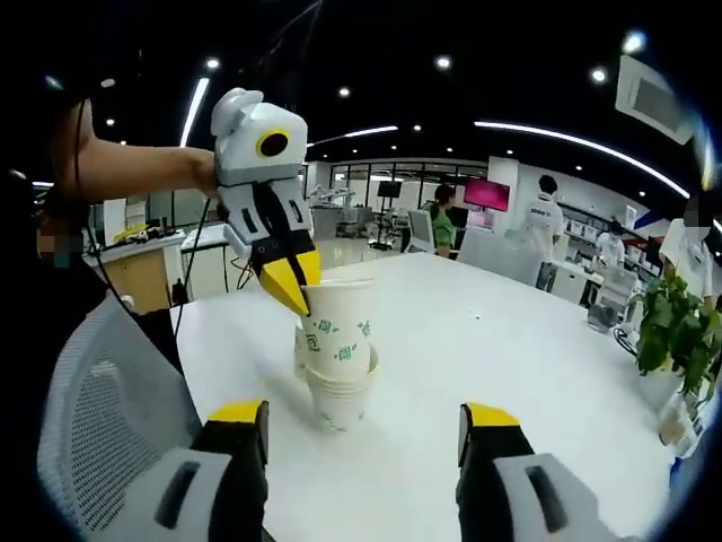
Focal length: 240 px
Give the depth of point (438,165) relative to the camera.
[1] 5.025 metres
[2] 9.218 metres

[1]

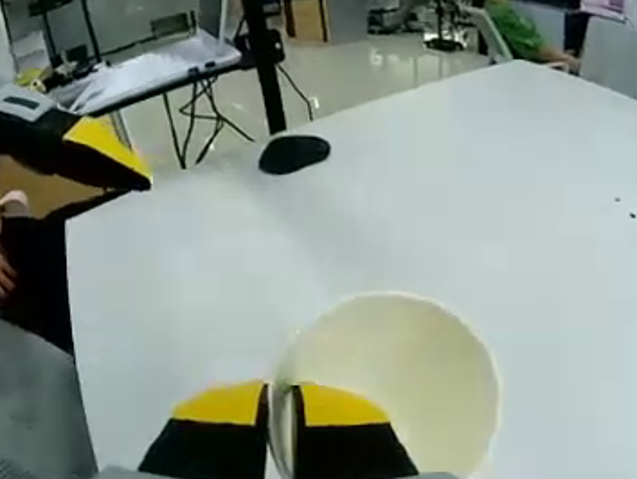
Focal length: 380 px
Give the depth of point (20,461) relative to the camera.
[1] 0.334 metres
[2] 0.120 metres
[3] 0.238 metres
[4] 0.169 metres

[4]

